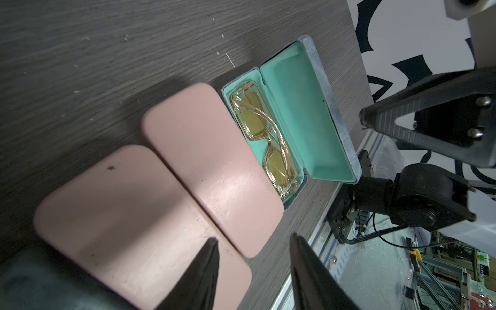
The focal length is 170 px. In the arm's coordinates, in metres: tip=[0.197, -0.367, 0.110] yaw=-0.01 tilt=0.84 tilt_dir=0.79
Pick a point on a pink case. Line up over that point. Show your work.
Pink case: at (123, 220)
Where the gripper would land: (207, 221)
Gap right in the picture ≈ -0.056 m
Gap up in the picture ≈ 0.010 m
Picture right, in the arm's axes = (cos(yaw), sin(yaw)) = (cos(-0.01), sin(-0.01)) = (1.000, -0.010)
Picture up, in the arm's axes = (-sin(yaw), cos(yaw)) = (0.010, 1.000)
Move = gap right × picture right + gap up × picture up = -0.056 × (1.000, -0.010) + 0.010 × (0.010, 1.000) = (-0.056, 0.011) m
Goal = tip + move = (0.197, -0.367) + (-0.056, 0.011) = (0.141, -0.356) m
Distance to move = √((-0.056)² + 0.011²) = 0.057 m
Lined up before moving (within 0.02 m)? 0.057 ≥ 0.02, so no
